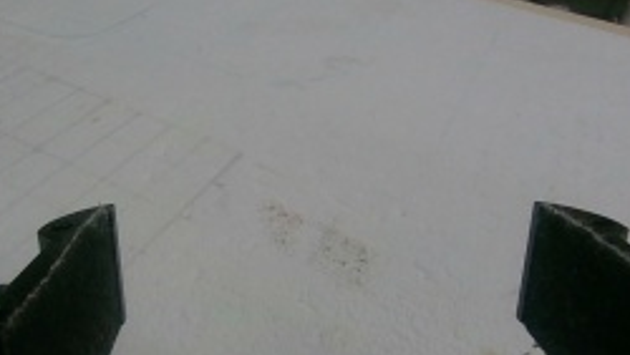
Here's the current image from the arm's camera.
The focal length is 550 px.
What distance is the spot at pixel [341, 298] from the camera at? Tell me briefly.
About 192 mm from the camera.
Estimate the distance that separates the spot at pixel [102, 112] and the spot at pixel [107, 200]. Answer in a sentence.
They're about 66 mm apart.
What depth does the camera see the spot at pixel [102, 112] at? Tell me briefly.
Roughly 263 mm.
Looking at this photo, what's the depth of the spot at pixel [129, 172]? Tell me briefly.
Close to 230 mm.
